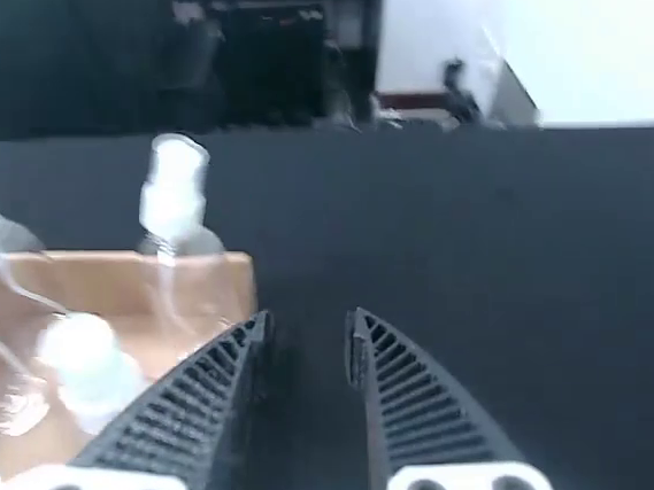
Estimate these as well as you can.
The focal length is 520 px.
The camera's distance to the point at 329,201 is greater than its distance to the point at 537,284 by 2.1 in.
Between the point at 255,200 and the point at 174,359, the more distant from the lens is the point at 255,200.
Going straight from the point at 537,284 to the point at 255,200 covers 7.8 in.
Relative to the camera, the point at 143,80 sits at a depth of 27.6 in.
